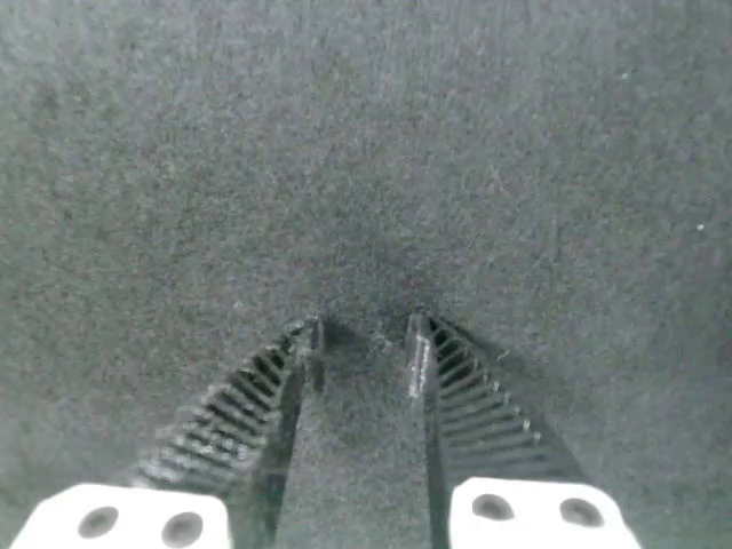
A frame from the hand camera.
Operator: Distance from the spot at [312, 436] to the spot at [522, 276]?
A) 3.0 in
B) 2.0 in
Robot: A) 3.0 in
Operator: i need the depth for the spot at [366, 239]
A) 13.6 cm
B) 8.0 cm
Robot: A) 13.6 cm
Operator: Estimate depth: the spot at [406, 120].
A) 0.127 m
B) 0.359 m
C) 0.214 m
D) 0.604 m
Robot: A) 0.127 m
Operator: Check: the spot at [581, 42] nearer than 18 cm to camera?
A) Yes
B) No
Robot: A) Yes
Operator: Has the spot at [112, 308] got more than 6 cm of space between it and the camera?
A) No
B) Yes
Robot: B) Yes
